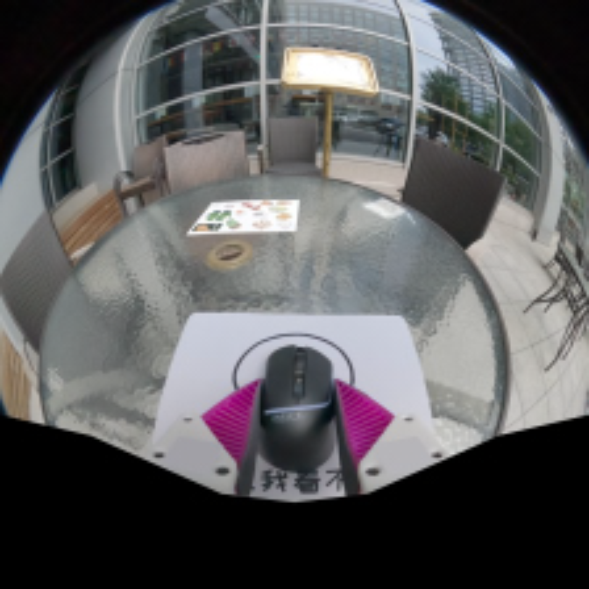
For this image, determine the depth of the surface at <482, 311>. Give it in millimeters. 262
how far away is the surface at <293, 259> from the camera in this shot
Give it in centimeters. 34.6
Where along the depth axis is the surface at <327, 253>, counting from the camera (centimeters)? 35.6
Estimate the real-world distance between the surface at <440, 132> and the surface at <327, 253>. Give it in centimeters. 320.3
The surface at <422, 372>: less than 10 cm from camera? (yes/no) no
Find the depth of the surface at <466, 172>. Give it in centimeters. 69.5
